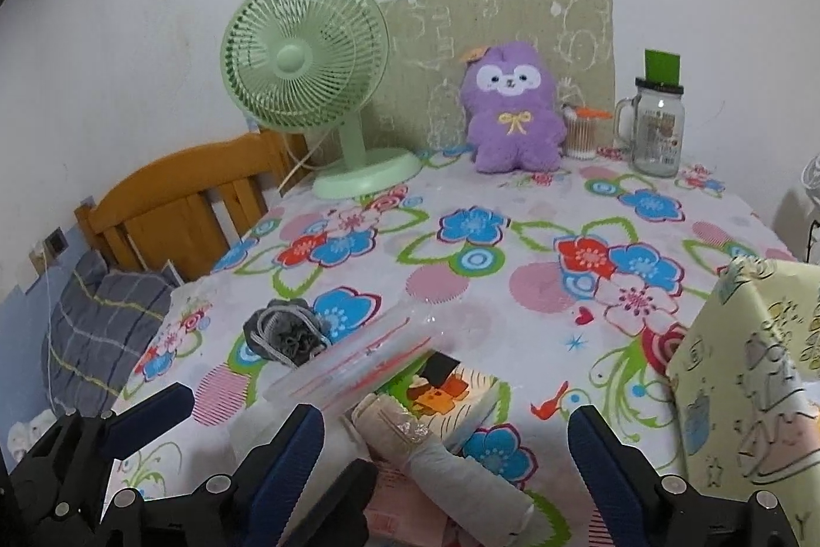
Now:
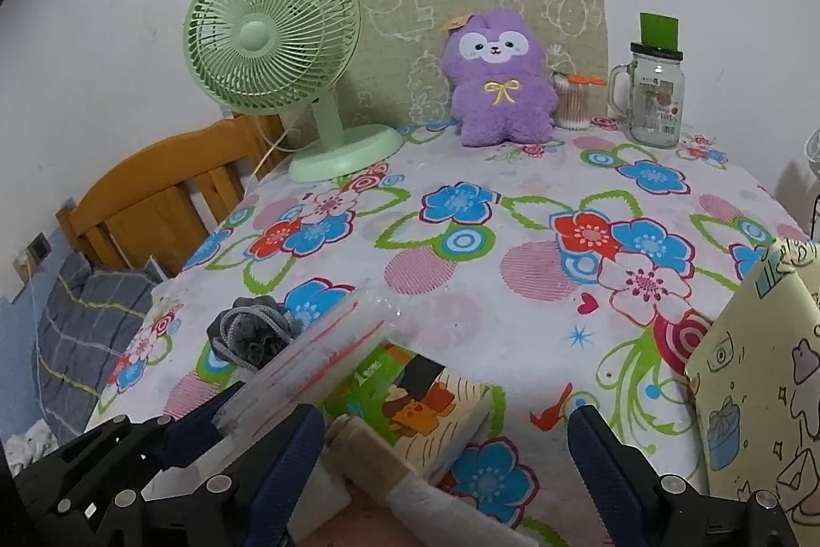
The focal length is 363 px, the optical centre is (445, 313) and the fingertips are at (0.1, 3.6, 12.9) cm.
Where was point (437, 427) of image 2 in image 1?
[453, 408]
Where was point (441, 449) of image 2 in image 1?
[456, 426]
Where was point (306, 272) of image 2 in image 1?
[333, 280]
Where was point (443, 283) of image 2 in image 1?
[458, 295]
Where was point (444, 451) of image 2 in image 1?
[458, 428]
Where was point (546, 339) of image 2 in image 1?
[547, 344]
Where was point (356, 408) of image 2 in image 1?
[384, 391]
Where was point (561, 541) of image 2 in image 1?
[556, 512]
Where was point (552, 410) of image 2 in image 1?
[550, 403]
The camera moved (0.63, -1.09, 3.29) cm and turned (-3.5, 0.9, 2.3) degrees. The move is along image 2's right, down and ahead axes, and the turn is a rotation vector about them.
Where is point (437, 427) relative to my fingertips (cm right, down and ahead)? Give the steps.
In image 1: (453, 408)
Lens distortion: small
Without the rotation = (453, 408) rotated by (3.5, -0.9, -2.3) degrees = (451, 384)
Shift in y = 384 - 427 = -43 px
Pixels from centre = 384 - 313 = 71 px
Depth = (focal length * move down - pixels from centre * move ahead) / shift = (363 * (-1.09) - 71 * 3.29) / (-43) = (-395.67 - 233.59) / (-43) = -629.26 / (-43) = 14.6 cm
Right of the camera: about -0.3 cm
Down from the camera: about 4.8 cm
Offset = (right, down, depth) - fingertips = (-0.3, 4.8, 14.6) - (0.1, 3.6, 12.9) = (-0.4, 1.2, 1.7) cm
Would the fingertips close on that exact spot? maybe
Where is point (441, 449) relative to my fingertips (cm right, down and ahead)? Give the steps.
In image 1: (456, 426)
Lens distortion: small
Without the rotation = (456, 426) rotated by (3.5, -0.9, -2.3) degrees = (454, 402)
Shift in y = 402 - 449 = -47 px
Pixels from centre = 402 - 313 = 89 px
Depth = (focal length * move down - pixels from centre * move ahead) / shift = (363 * (-1.09) - 89 * 3.29) / (-47) = (-395.67 - 292.81) / (-47) = -688.48 / (-47) = 14.6 cm
Right of the camera: about -0.2 cm
Down from the camera: about 5.8 cm
Offset = (right, down, depth) - fingertips = (-0.2, 5.8, 14.6) - (0.1, 3.6, 12.9) = (-0.3, 2.2, 1.7) cm
Would the fingertips close on that exact spot? no
